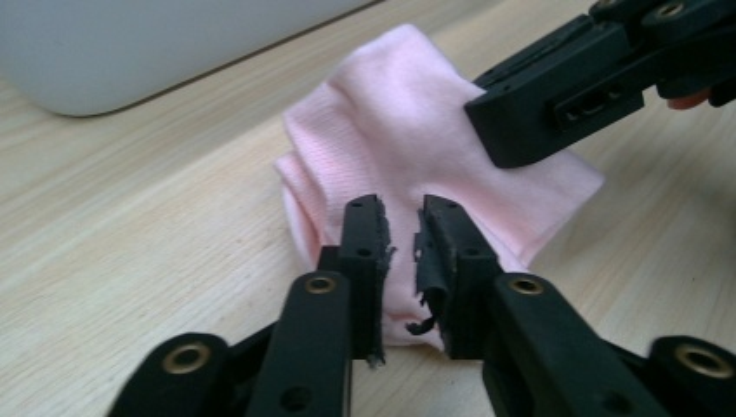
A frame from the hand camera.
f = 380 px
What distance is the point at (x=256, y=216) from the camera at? 0.145 m
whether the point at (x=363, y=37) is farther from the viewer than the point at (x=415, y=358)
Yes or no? Yes
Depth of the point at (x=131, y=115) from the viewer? 0.166 m
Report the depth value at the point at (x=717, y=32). 0.082 m
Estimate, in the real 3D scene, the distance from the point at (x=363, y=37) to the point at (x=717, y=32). 0.162 m
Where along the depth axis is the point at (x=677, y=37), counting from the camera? 0.084 m
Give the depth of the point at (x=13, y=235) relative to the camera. 0.132 m
